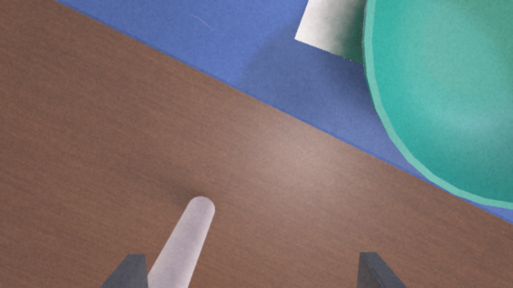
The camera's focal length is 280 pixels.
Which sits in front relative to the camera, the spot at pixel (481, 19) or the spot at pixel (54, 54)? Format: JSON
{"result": "spot at pixel (481, 19)"}

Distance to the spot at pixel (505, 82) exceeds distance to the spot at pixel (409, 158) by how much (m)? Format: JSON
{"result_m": 0.036}

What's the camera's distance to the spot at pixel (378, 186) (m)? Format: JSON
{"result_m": 0.885}

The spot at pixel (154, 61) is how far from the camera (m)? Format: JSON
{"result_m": 0.807}

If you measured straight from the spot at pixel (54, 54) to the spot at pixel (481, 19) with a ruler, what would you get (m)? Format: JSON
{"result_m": 0.992}

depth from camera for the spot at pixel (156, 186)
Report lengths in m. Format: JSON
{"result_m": 0.912}

